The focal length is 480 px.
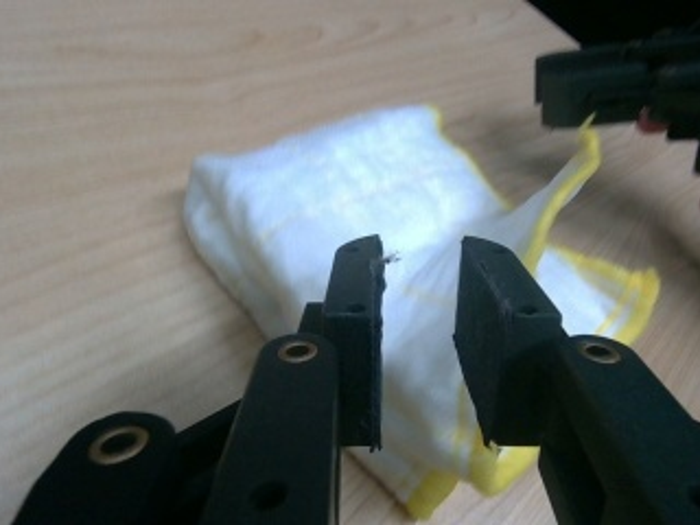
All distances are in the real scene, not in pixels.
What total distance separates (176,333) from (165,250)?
0.031 m

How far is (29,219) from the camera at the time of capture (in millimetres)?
152

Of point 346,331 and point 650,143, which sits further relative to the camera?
point 650,143

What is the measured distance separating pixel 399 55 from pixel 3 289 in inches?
9.63

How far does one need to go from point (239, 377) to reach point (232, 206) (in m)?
0.051

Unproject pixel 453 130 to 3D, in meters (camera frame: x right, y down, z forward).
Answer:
(0.059, -0.075, 0.265)

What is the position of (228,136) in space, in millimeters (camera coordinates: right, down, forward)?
(-51, -53, 203)

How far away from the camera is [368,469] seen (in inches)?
5.45

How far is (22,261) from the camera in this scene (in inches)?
5.67

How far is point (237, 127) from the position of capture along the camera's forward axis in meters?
0.208

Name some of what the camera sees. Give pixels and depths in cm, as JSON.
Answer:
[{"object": "cloth", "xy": [351, 187], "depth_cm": 16.5}]

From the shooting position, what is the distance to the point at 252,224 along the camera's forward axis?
0.131m

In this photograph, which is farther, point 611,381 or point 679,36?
point 679,36

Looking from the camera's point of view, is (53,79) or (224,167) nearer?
(224,167)

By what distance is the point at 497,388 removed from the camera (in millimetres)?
75

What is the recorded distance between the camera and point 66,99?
187mm

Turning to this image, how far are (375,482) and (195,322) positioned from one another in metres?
0.072

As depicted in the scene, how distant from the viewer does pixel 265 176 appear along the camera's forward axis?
0.148 metres
